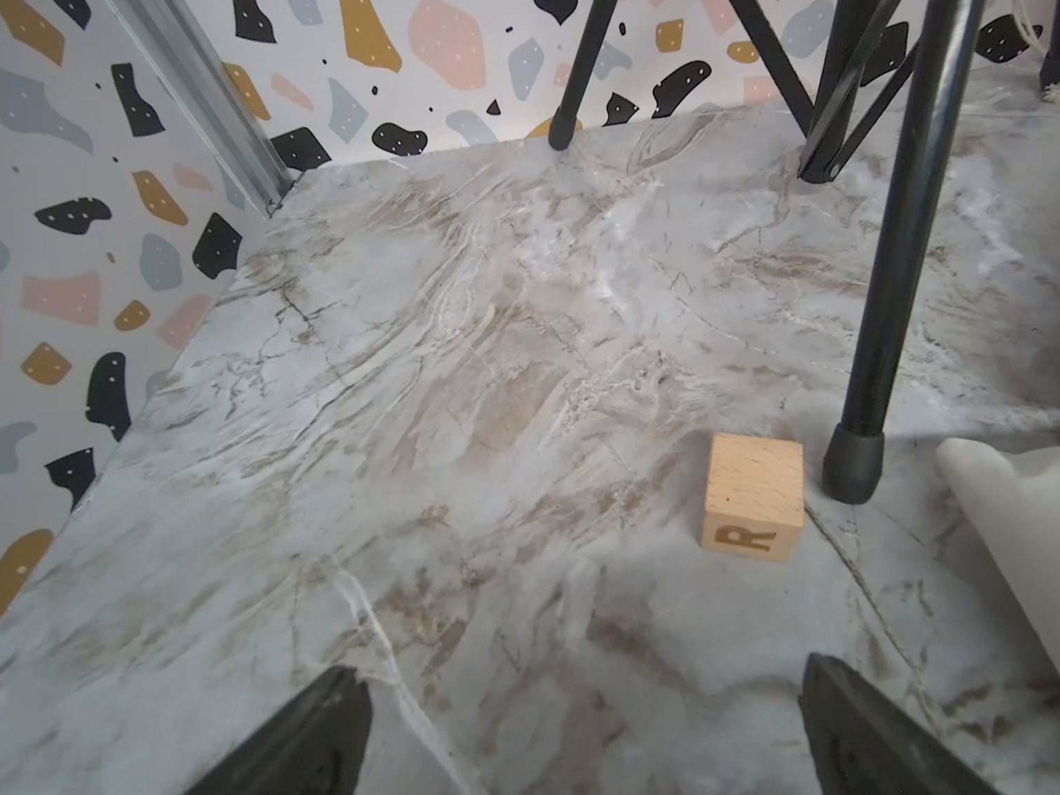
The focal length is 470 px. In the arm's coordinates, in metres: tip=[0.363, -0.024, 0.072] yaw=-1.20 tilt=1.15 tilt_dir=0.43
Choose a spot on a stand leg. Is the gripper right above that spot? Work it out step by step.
Stand leg: pixel (854, 459)
Going straight down, the gripper lands at: (611, 730)
Gap right in the picture ≈ 0.086 m
Gap up in the picture ≈ 0.067 m
Picture right, in the arm's axes = (cos(yaw), sin(yaw)) = (cos(-1.20), sin(-1.20)) = (0.362, -0.932)
Picture up, in the arm's axes = (-sin(yaw), cos(yaw)) = (0.932, 0.362)
Move = gap right · picture right + gap up · picture up = 0.086 · (0.362, -0.932) + 0.067 · (0.932, 0.362) = (0.094, -0.056) m
New position = tip + move = (0.363, -0.024) + (0.094, -0.056) = (0.457, -0.080) m
Distance to move = √(0.094² + (-0.056)²) = 0.109 m
Lined up (within 0.02 m)? 0.109 ≥ 0.02, so no
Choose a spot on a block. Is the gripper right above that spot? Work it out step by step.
Block: pixel (756, 468)
Going straight down, the gripper lands at: (611, 730)
Gap right in the picture ≈ 0.054 m
Gap up in the picture ≈ 0.064 m
Picture right, in the arm's axes = (cos(yaw), sin(yaw)) = (cos(-1.20), sin(-1.20)) = (0.362, -0.932)
Picture up, in the arm's axes = (-sin(yaw), cos(yaw)) = (0.932, 0.362)
Move = gap right · picture right + gap up · picture up = 0.054 · (0.362, -0.932) + 0.064 · (0.932, 0.362) = (0.079, -0.027) m
New position = tip + move = (0.363, -0.024) + (0.079, -0.027) = (0.442, -0.051) m
Distance to move = √(0.079² + (-0.027)²) = 0.083 m
Lined up (within 0.02 m)? 0.083 ≥ 0.02, so no
